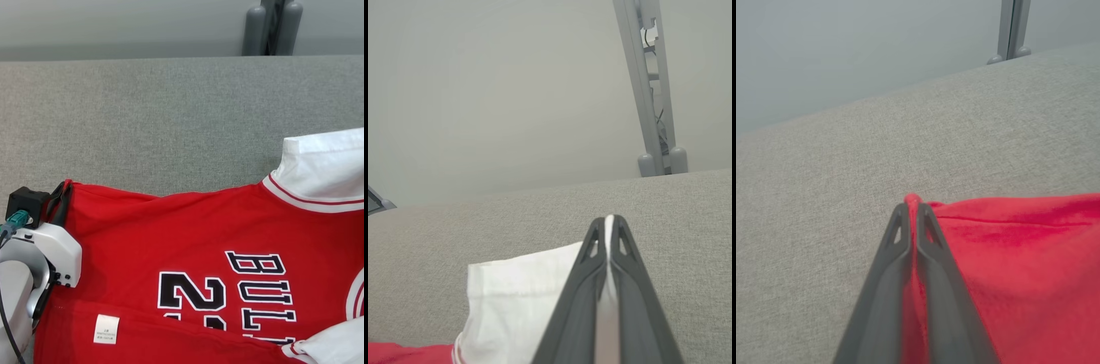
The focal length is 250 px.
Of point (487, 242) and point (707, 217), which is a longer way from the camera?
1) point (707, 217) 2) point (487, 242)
2)
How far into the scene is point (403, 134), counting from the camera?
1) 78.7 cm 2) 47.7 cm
1)
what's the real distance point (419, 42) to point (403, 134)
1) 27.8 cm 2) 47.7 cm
1)
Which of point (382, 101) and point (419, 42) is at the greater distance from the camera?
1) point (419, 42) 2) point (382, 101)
2)
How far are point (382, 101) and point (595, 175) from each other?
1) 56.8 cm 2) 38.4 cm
1)
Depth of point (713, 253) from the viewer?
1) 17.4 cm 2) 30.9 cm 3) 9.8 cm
1)
